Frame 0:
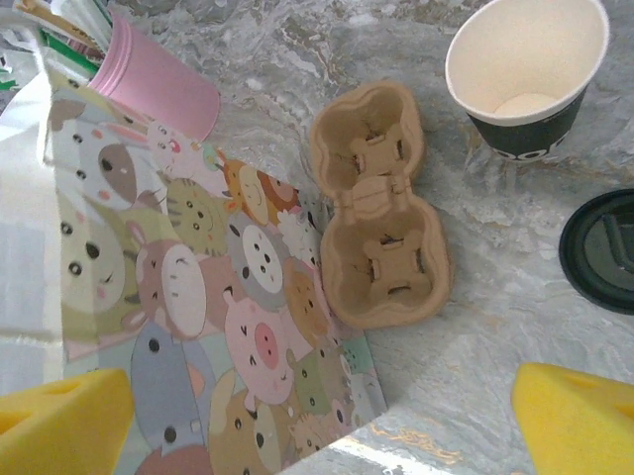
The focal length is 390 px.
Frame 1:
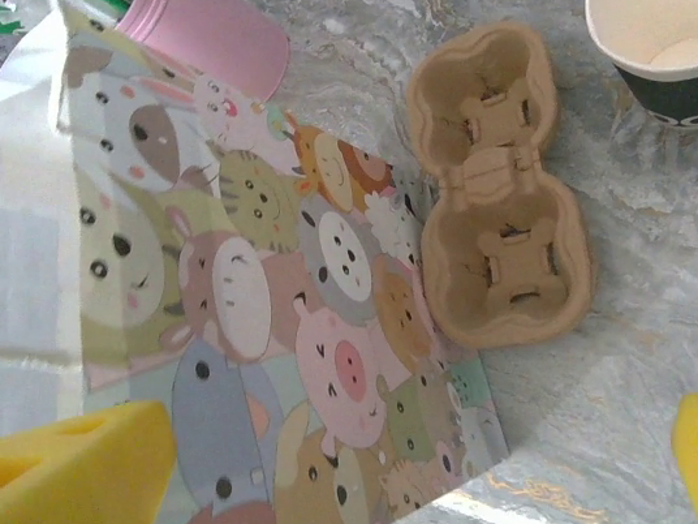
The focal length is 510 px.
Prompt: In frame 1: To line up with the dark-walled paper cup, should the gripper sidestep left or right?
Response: Right.

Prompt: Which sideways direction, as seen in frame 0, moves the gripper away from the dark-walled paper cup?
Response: Left.

